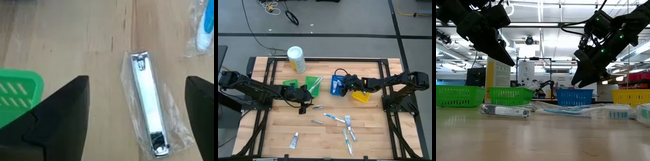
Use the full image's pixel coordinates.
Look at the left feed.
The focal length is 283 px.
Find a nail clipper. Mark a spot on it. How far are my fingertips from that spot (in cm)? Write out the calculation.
Where the fingertips would meet: at (139, 91), depth ≈ 11.0 cm
Nail clipper: at (148, 103), depth ≈ 20.9 cm
Forward = object depth - fingertip depth = 20.9 - 11.0 = 9.9 cm
Right of the fingertips ≈ 1.6 cm
Down from the fingertips ≈ 2.7 cm
Distance = sqrt(forward^2 + right^2 + down^2) = sqrt(9.9^2 + 1.6^2 + 2.7^2) = 10.4 cm
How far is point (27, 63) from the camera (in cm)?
23.8
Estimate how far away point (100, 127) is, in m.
0.210
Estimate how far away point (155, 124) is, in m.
0.202
